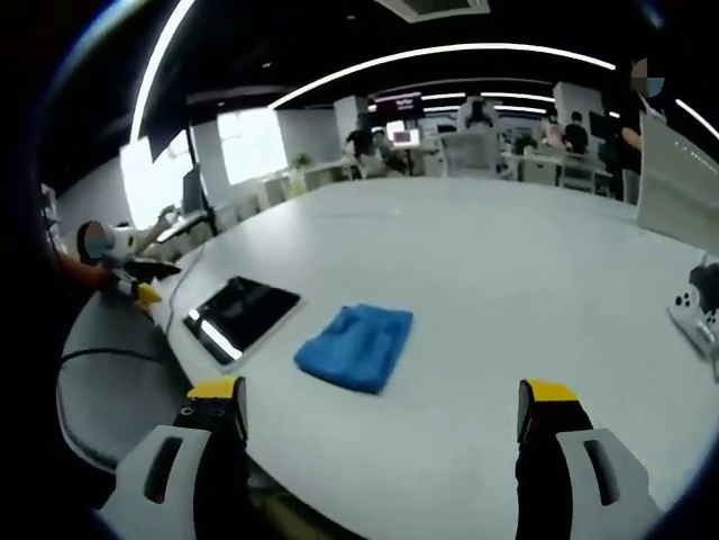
**Question:** How far away does point [302, 291] sit from the point where this was shot (cm)? Roughly is fine.
**Answer:** 37

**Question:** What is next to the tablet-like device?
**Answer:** A folded blue cloth lies to the right of the black-screened device.

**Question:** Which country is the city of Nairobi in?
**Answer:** Kenya

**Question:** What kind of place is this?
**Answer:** An open-plan office

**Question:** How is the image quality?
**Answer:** The image is somewhat blurry, with fisheye distortion and dark corners.

**Question:** Distance, the table seen at [506, 281] to point [563, 183] (cm)? Roughly is fine.
**Answer:** 300

